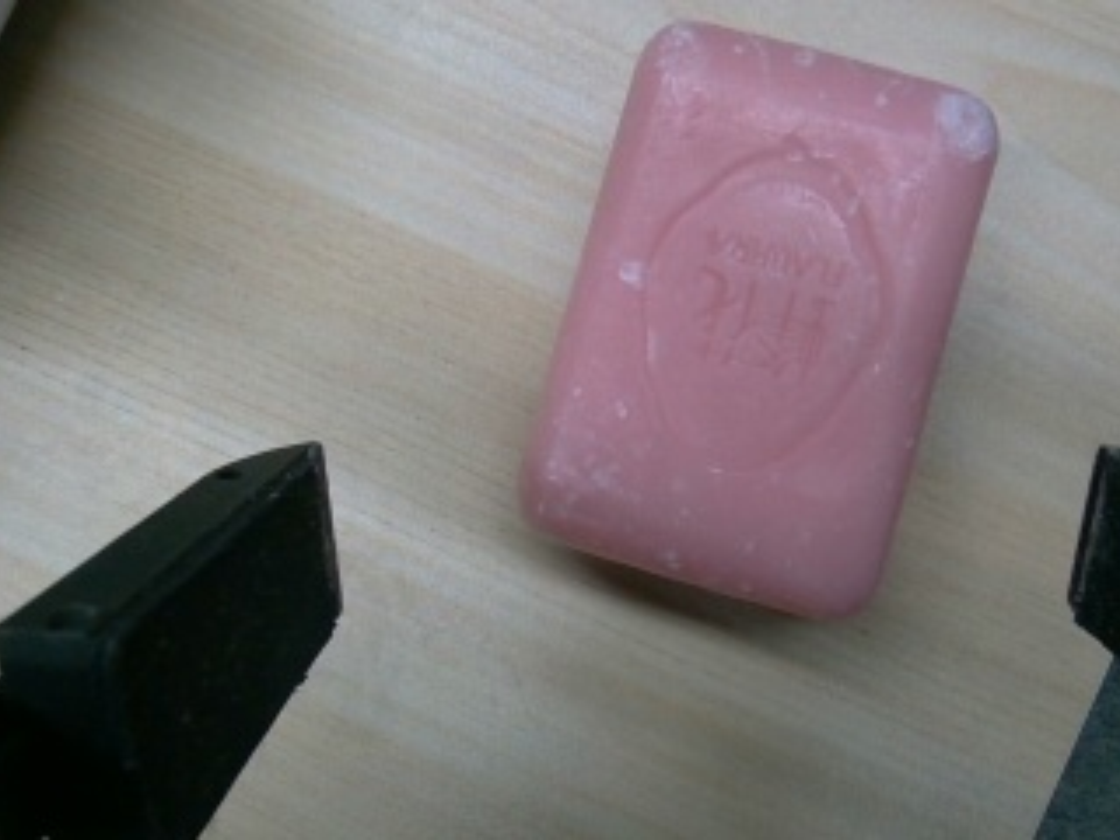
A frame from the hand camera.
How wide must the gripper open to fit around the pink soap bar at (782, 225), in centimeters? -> ~5.0 cm
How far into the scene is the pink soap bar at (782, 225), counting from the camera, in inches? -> ~4.0 in
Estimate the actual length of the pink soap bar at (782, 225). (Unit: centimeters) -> ~7.5 cm
